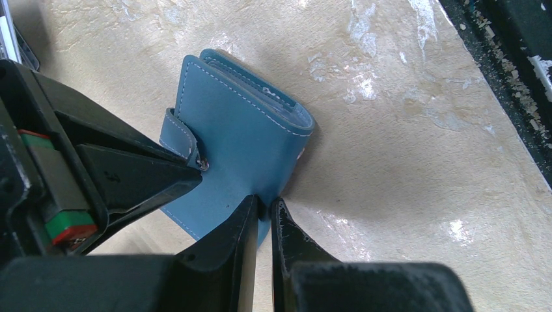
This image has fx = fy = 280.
the spot at (367, 188) depth (inches) = 5.4
the spot at (425, 291) camera distance (inches) = 1.2
estimated 3D distance, the spot at (349, 189) to the spot at (425, 291) (inches) = 4.4
the spot at (532, 36) camera depth (inches) = 3.8
the spot at (349, 189) range from camera (inches) = 5.6
spatial distance the spot at (427, 99) to the spot at (432, 33) (inches) = 1.0
the spot at (266, 88) distance from viewpoint (inches) = 5.5
